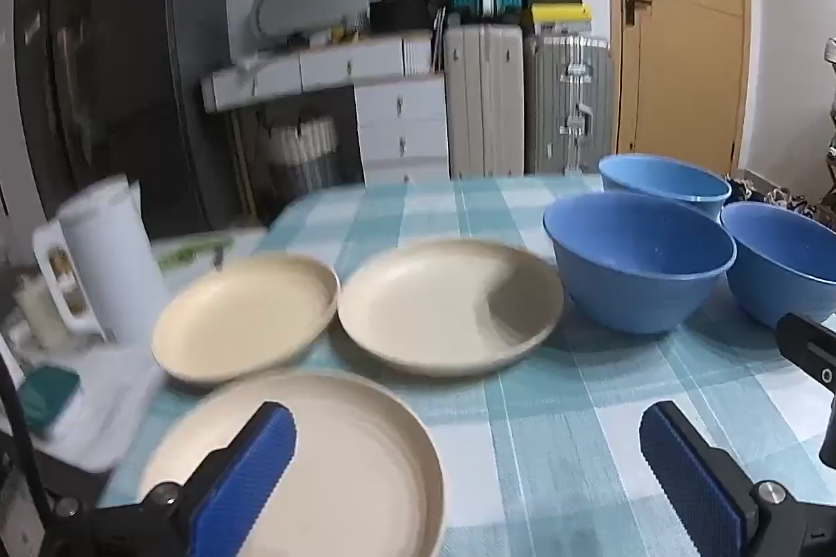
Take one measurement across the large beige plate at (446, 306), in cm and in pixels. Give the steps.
True span ≈ 19.0 cm
Edges: (339, 307), (562, 307)
Apparent span = 562 − 339 = 223 px
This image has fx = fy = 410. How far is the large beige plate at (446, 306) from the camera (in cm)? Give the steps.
Depth = focal length × true span ÷ apparent span = 410 × 19.0 ÷ 223 = 34.9 cm
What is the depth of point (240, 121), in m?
1.481
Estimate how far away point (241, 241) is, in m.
0.735
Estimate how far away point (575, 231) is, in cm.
37.3
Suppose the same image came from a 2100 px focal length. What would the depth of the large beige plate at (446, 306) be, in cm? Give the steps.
Depth = focal length × true span ÷ apparent span = 2100 × 19.0 ÷ 223 = 178.9 cm
